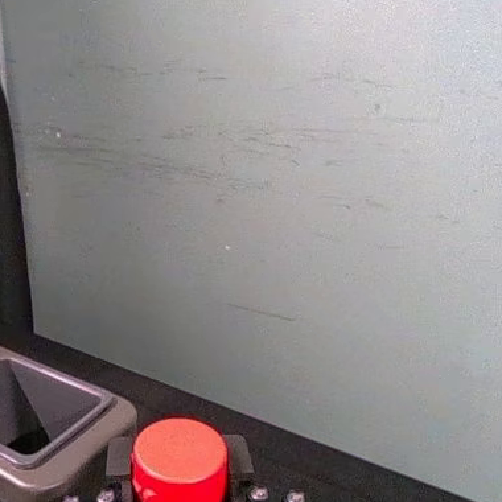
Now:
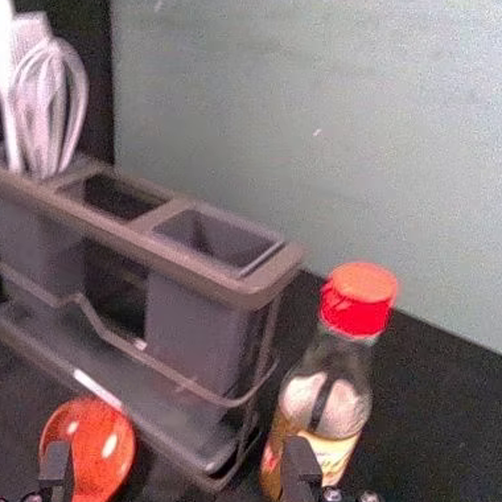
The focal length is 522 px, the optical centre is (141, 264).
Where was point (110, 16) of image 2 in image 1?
[13, 148]
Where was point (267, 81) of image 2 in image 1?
[171, 200]
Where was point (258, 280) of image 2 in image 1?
[56, 469]
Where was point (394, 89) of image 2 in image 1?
[295, 199]
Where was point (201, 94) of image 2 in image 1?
[109, 218]
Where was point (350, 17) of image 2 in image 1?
[241, 134]
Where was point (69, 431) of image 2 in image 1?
out of view
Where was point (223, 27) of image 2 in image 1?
[123, 151]
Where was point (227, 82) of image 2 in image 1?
[133, 204]
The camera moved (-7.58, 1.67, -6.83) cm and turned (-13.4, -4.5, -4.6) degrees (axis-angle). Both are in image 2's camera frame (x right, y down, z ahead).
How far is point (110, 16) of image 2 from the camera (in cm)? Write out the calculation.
Same point in image 1: (13, 148)
Lens distortion: small
Without the rotation = (13, 148) rotated by (13.4, 4.5, 4.6) degrees = (62, 4)
Disparity in x = 62 - 110 = -48 px
Pixels from centre = 62 - 141 = -79 px
Depth = (focal length * move right - pixels from centre * move ahead) / disparity = (522 * (-7.58) - (-79) * (-6.83)) / (-48) = (-3956.76 - 539.57) / (-48) = -4496.33 / (-48) = 93.7 cm
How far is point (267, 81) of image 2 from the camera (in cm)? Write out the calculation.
Same point in image 1: (171, 200)
Lens distortion: small
Without the rotation = (171, 200) rotated by (13.4, 4.5, 4.6) degrees = (226, 74)
Disparity in x = 226 - 267 = -41 px
Pixels from centre = 226 - 141 = 85 px
Depth = (focal length * move right - pixels from centre * move ahead) / disparity = (522 * (-7.58) - 85 * (-6.83)) / (-41) = (-3956.76 - (-580.55)) / (-41) = -3376.21 / (-41) = 82.3 cm
